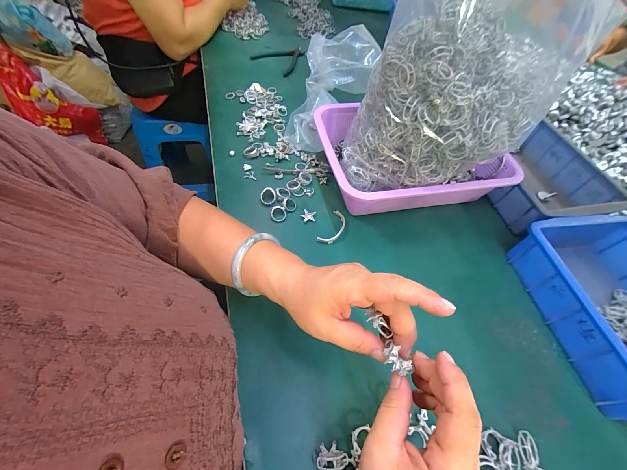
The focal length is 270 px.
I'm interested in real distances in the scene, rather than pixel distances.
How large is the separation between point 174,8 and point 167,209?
636mm

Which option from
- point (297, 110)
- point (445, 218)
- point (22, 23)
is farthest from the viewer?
point (22, 23)

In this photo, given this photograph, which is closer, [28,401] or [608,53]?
[28,401]

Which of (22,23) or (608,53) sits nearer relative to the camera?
(608,53)

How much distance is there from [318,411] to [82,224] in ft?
0.889

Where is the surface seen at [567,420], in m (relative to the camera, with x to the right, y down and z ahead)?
(0.284, 0.207, 0.304)

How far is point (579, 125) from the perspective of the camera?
0.580m

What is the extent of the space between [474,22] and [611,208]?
0.361 metres

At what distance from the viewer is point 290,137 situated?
51.2cm

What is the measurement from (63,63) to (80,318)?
1.620 meters

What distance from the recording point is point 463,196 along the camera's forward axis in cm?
44.4

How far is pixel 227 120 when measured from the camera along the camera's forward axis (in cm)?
54.6

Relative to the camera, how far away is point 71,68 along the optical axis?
1213 mm

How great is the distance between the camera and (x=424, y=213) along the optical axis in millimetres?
458

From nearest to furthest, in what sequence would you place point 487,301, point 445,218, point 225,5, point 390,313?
point 390,313, point 487,301, point 445,218, point 225,5

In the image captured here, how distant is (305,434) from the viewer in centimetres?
27.5

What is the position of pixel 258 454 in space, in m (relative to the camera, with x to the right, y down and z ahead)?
(-0.053, 0.212, 0.262)

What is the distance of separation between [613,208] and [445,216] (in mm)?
241

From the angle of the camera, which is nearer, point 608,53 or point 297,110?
point 297,110

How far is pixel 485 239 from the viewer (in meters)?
0.442

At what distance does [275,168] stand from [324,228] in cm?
15.3

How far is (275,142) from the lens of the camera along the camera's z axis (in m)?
0.522

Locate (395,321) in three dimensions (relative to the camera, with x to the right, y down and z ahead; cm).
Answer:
(6.3, 6.6, 20.9)
